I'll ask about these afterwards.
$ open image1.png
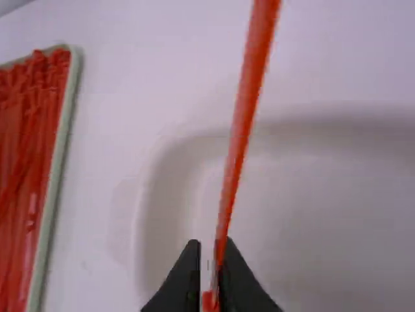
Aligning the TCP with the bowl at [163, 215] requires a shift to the left.
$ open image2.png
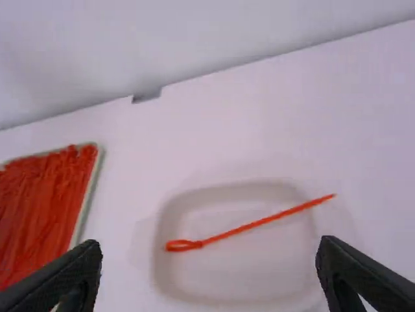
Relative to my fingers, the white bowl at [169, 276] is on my left.
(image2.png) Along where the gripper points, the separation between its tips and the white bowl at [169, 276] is 14 centimeters.
